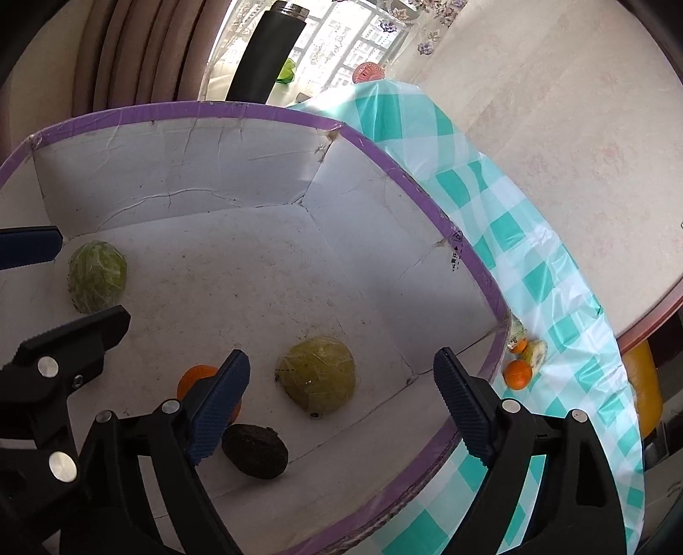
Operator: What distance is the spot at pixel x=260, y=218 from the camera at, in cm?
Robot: Roughly 27.0 cm.
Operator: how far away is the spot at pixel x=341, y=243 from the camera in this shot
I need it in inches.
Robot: It's about 11.1 in away.
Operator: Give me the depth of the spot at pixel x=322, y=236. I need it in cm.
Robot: 29.5 cm.
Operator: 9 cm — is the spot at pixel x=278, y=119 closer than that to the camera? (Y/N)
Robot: N
